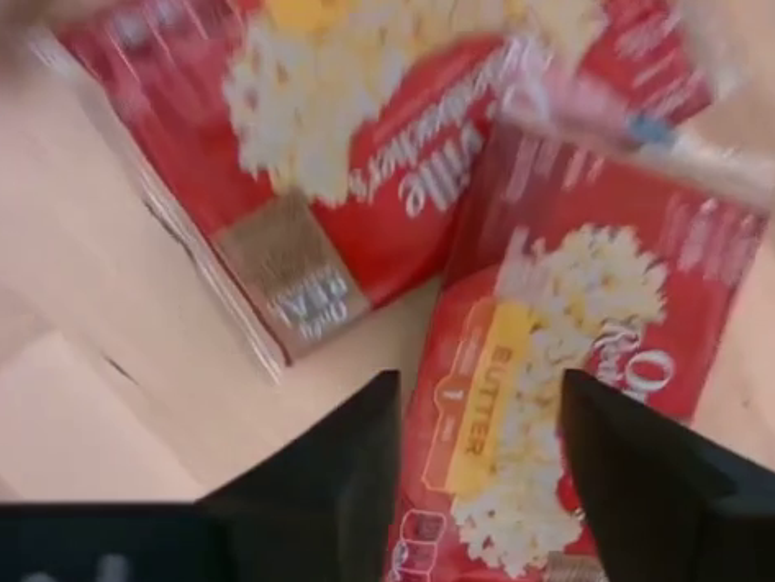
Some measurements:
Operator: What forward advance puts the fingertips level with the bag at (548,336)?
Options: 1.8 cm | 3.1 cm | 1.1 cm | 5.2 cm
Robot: 5.2 cm
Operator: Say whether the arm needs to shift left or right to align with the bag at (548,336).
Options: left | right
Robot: right
